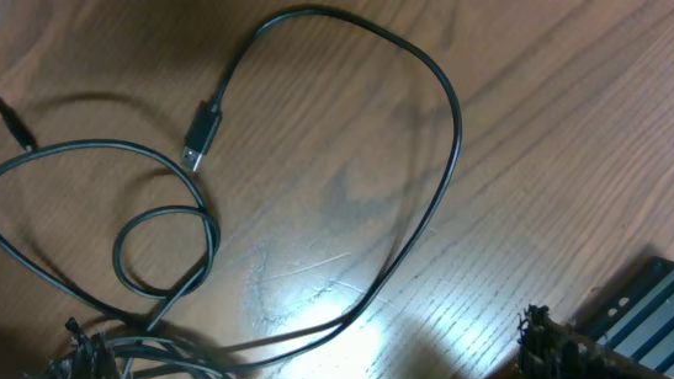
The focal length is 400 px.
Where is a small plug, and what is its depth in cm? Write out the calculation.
Pixel: (206, 122)
Endpoints: (187, 167), (213, 106)
Size in the image = √((213 − 187)² + (167 − 106)²) = 66 px
Physical size ≈ 4.3 cm
Depth = focal length × physical size ÷ size in the image = 400 × 4.3 ÷ 66 = 26.1 cm
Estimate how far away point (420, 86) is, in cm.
25.7
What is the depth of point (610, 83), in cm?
26.0
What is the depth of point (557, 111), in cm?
26.2
